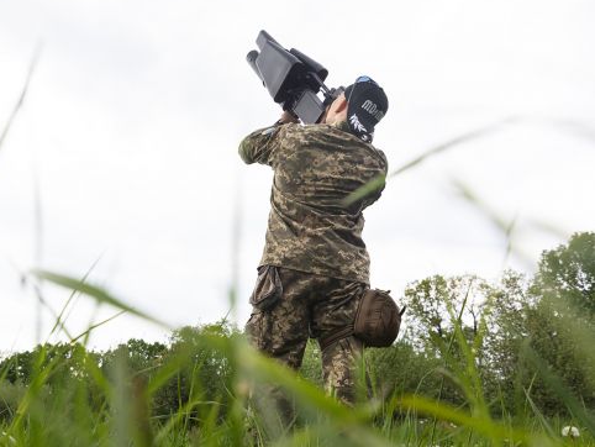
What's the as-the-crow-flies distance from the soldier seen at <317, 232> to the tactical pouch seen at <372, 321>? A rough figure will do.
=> 0.5 m
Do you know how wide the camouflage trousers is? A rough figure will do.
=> 0.5 m
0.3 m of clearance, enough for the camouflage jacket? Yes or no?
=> no
